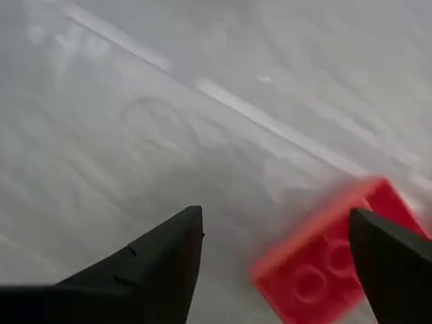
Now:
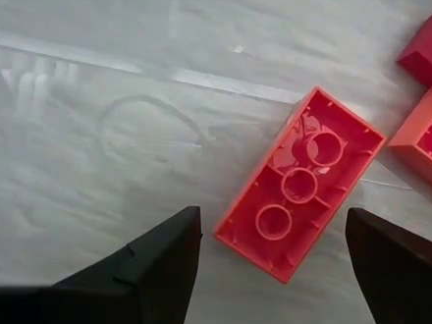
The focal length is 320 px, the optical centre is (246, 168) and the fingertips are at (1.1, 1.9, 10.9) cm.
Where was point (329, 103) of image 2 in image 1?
[391, 195]
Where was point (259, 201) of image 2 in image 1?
[301, 261]
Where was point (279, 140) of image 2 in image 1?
[334, 212]
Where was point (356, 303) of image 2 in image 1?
out of view
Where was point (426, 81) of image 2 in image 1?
out of view
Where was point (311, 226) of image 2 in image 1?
[342, 300]
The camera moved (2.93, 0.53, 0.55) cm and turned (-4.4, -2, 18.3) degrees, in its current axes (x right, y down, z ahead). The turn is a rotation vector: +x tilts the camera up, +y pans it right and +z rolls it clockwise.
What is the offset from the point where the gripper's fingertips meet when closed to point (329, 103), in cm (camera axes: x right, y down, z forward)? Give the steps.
Same point in image 1: (391, 195)
Lens distortion: small
With the camera's turn undone = (391, 195) rotated by (4.4, 2, -18.3) degrees = (402, 122)
Parallax in x = 402 − 329 = 73 px
Pixels from centre = 402 − 246 = 156 px
Depth = (focal length × move right − pixels from centre × move ahead) / parallax = (320 × 2.93 − 156 × 0.55) / 73 = (937.6 − 85.8) / 73 = 851.8 / 73 = 11.7 cm
Right of the camera = (x − centre x) × depth / focal length = (329 − 246) × 11.7 / 320 = 3.0 cm
Down from the camera = (y − centre y) × depth / focal length = (103 − 168) × 11.7 / 320 = -2.4 cm
Offset = (right, down, depth) − fingertips = (3.0, -2.4, 11.7) − (1.1, 1.9, 10.9) = (1.9, -4.3, 0.8) cm
Between the fingers? no
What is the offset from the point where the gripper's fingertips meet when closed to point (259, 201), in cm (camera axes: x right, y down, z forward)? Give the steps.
Same point in image 1: (301, 261)
Lens distortion: small
With the camera's turn undone = (301, 261) rotated by (4.4, 2, -18.3) degrees = (334, 213)
Parallax in x = 334 − 259 = 75 px
Pixels from centre = 334 − 246 = 88 px
Depth = (focal length × move right − pixels from centre × move ahead) / parallax = (320 × 2.93 − 88 × 0.55) / 75 = (937.6 − 48.4) / 75 = 889.2 / 75 = 11.9 cm
Right of the camera = (x − centre x) × depth / focal length = (259 − 246) × 11.9 / 320 = 0.5 cm
Down from the camera = (y − centre y) × depth / focal length = (201 − 168) × 11.9 / 320 = 1.2 cm
Offset = (right, down, depth) − fingertips = (0.5, 1.2, 11.9) − (1.1, 1.9, 10.9) = (-0.6, -0.7, 1.0) cm
Between the fingers? maybe
